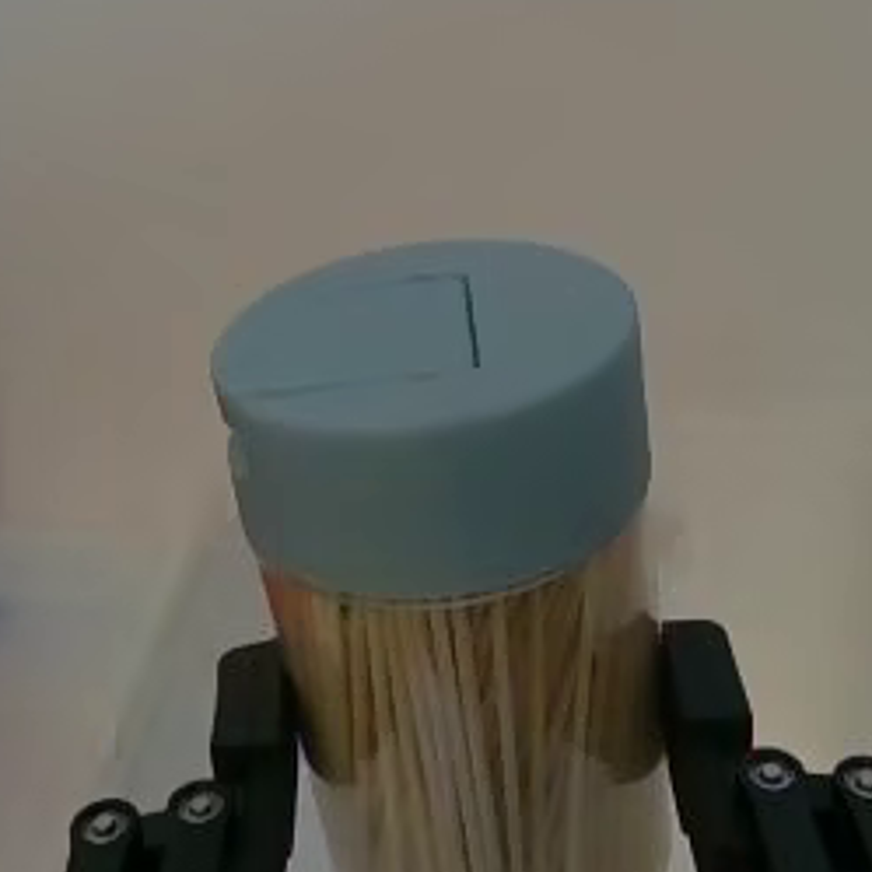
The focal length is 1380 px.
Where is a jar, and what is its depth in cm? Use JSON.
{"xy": [432, 404], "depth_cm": 13.0}
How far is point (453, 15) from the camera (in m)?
0.465
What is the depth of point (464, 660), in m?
0.138
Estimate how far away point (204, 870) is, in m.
0.135
